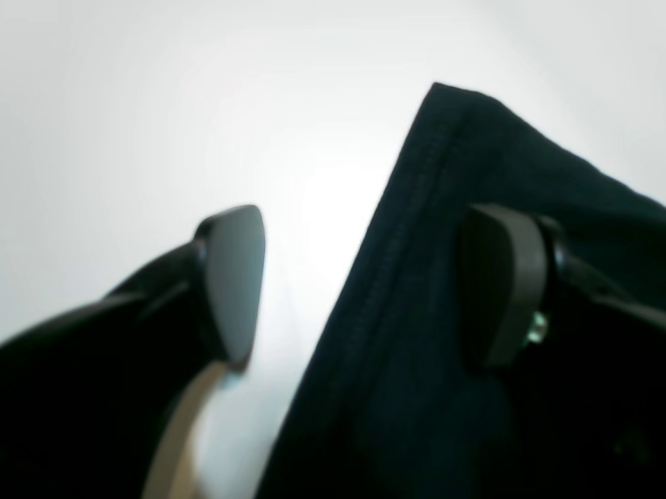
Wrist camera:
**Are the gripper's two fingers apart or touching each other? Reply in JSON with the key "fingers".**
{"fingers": "apart"}

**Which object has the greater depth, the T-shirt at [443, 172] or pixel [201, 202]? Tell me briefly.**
Looks like pixel [201, 202].

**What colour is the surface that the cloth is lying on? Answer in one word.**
White

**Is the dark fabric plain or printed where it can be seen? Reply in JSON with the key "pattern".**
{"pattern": "plain"}

